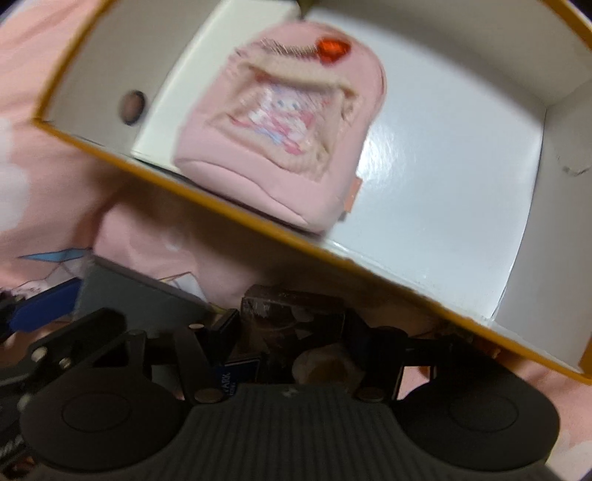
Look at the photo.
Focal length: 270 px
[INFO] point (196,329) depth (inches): 3.8
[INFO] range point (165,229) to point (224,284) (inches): 2.2
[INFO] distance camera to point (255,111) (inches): 4.8
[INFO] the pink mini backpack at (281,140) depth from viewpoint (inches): 4.8
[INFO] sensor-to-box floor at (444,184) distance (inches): 6.5
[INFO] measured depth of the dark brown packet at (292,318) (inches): 4.6
